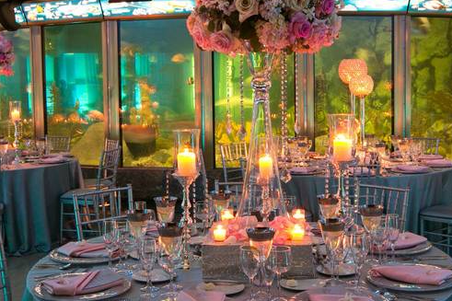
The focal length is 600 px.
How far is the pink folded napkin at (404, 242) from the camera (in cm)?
291.6
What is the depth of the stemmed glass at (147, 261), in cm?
238.3
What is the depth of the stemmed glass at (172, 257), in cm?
239.8
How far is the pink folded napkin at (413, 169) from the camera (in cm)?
580.5
